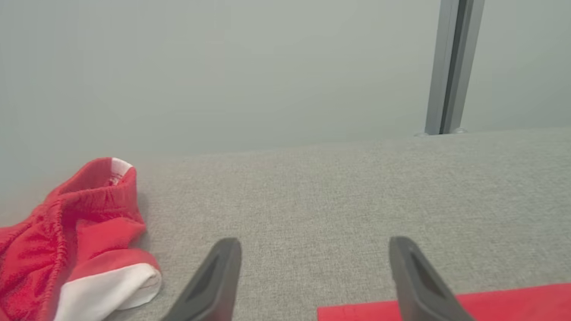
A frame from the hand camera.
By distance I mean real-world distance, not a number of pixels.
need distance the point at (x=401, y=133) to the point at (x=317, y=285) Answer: 53.6 centimeters.
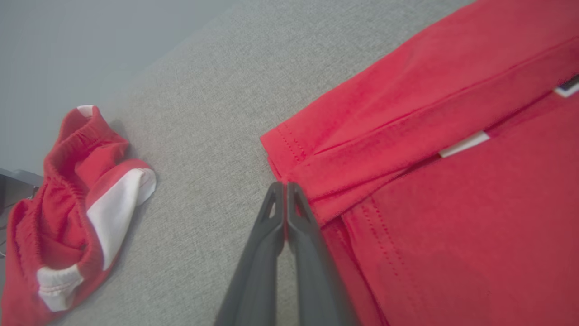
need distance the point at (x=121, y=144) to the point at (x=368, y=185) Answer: 18.7 centimeters.
